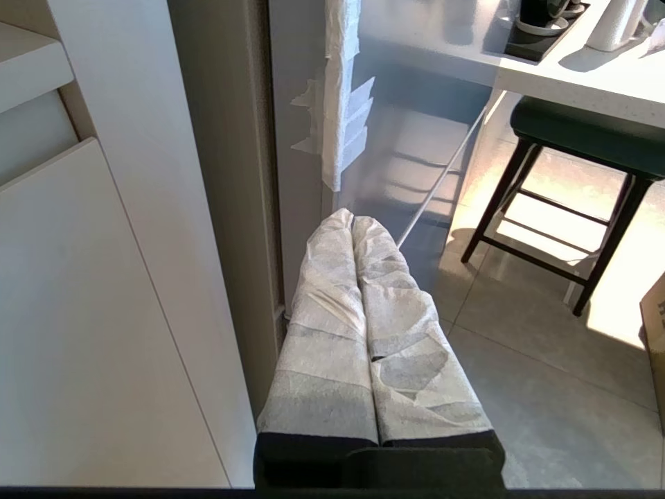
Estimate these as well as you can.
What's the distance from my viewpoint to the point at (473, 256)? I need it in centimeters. 165.2 cm
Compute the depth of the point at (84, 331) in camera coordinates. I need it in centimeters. 29.9 cm
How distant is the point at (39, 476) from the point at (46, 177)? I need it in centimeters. 21.6 cm
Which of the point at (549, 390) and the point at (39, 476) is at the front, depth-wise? the point at (39, 476)
